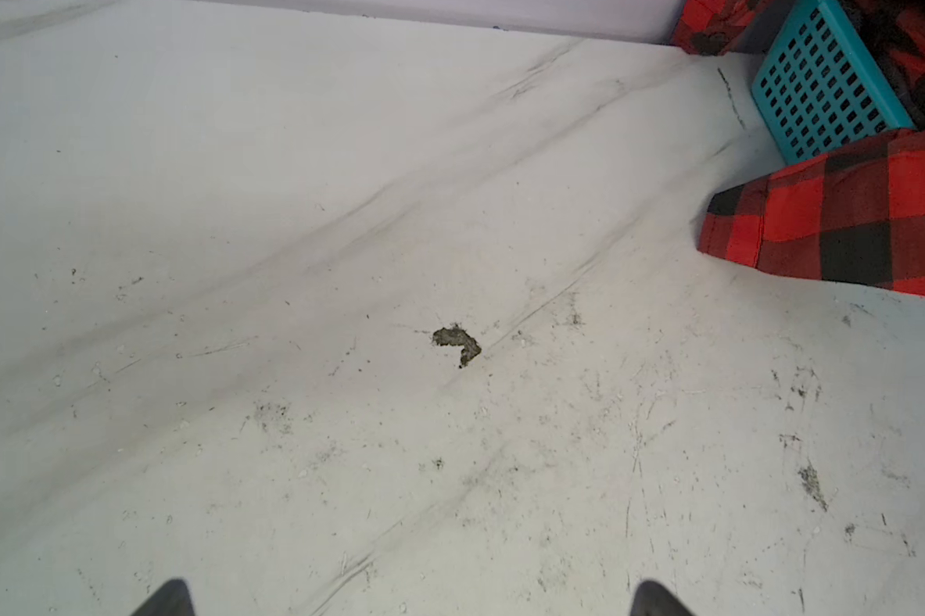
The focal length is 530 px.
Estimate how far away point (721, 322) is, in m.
0.391
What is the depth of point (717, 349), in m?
0.381
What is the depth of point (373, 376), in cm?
31.9
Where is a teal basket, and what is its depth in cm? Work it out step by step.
Position in the image: (824, 96)
Edges: (760, 110), (864, 46)
Span in the image = sqrt((864 - 760)**2 + (110 - 46)**2) = 122 px
Real span ~ 10.0 cm
Depth = focal length * real span / span in the image = 530 * 10.0 / 122 = 43.4 cm
